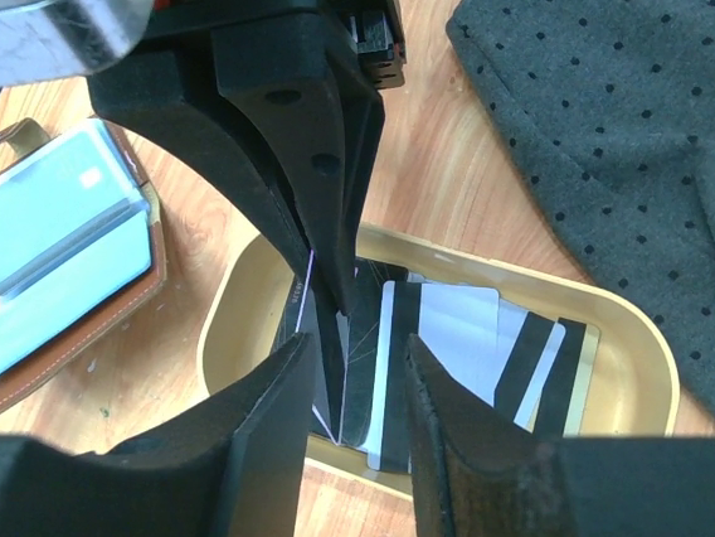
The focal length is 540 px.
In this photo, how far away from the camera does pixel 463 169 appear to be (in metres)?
0.280

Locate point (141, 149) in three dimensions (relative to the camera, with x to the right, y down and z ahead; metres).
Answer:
(-0.124, -0.068, 0.316)

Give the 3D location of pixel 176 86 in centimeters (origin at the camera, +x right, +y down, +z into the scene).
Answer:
(-3.6, -3.6, 10.9)

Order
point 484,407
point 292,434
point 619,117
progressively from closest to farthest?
point 484,407
point 292,434
point 619,117

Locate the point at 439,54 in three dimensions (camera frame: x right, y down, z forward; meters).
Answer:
(0.046, -0.118, 0.300)

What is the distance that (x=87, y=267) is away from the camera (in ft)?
0.892

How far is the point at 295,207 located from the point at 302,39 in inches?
2.47

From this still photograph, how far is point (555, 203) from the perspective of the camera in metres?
0.253

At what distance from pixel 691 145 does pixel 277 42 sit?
0.672 ft

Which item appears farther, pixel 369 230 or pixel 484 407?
pixel 369 230

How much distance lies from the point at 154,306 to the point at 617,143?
24.4 cm

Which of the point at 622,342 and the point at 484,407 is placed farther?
the point at 622,342

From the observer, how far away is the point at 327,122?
0.395 ft

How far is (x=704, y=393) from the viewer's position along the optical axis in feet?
0.731

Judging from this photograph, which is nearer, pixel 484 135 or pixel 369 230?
pixel 369 230

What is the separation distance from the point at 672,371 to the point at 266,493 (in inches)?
6.78

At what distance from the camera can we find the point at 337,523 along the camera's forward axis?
9.70 inches

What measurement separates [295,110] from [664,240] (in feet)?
0.650

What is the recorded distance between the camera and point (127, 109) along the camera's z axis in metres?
0.111

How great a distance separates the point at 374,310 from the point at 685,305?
5.54 inches

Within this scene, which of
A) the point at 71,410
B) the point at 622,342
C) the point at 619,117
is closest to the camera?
the point at 622,342

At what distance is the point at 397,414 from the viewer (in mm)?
242

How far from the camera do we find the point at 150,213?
28.9cm
